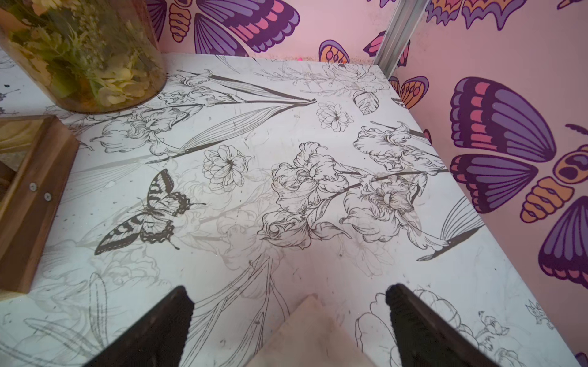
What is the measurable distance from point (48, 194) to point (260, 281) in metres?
0.200

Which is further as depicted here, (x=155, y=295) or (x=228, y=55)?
(x=228, y=55)

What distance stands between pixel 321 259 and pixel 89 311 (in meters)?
0.185

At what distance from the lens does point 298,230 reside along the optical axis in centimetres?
21.0

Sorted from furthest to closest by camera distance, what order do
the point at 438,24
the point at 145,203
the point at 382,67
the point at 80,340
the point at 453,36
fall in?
the point at 382,67 → the point at 438,24 → the point at 453,36 → the point at 145,203 → the point at 80,340

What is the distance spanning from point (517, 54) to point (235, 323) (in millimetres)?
404

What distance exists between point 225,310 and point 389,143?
282 millimetres

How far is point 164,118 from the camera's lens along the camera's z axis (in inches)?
10.74

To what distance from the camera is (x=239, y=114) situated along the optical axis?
296 millimetres

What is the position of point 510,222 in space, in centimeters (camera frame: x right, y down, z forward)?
(27.3, 5.0, 25.4)

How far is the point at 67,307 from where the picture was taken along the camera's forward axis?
153mm

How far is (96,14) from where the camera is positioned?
0.199m

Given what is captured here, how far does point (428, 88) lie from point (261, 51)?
1.050ft

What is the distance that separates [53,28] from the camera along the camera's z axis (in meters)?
0.189

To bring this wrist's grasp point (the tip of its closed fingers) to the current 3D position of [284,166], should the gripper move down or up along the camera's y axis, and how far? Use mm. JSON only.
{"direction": "up", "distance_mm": 66}

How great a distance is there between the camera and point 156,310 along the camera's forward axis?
7.8 centimetres

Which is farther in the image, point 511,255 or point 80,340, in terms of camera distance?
point 511,255

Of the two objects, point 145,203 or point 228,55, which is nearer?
point 145,203

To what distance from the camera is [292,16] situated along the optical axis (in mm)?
381

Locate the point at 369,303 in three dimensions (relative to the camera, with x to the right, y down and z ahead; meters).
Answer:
(0.071, 0.100, 0.179)

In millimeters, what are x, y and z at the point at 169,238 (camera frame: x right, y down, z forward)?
(-110, 50, 190)

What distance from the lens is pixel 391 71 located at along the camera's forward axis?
454 mm

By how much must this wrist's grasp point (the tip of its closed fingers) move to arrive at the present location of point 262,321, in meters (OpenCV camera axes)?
(-0.021, 0.054, 0.068)

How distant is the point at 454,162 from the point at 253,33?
0.408m

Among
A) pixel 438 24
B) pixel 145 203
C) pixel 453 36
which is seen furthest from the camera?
pixel 438 24

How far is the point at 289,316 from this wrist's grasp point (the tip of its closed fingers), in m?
0.089

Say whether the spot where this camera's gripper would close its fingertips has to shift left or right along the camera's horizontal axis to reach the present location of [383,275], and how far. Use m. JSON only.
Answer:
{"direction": "right", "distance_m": 0.089}
